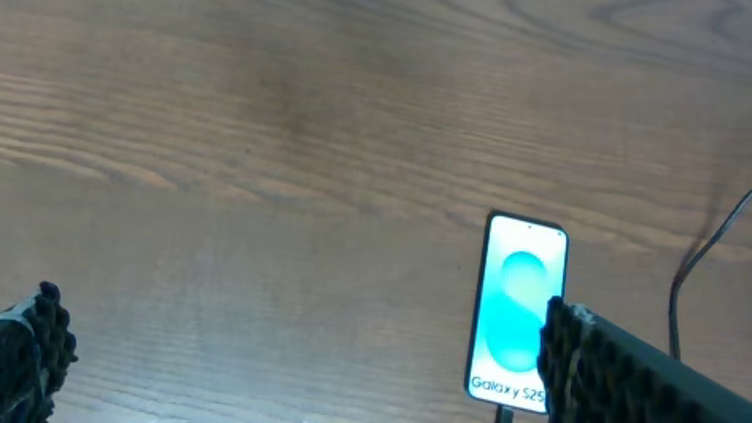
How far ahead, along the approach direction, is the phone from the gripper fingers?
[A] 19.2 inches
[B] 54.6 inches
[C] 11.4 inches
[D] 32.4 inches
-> C
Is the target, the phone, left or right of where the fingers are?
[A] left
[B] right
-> B
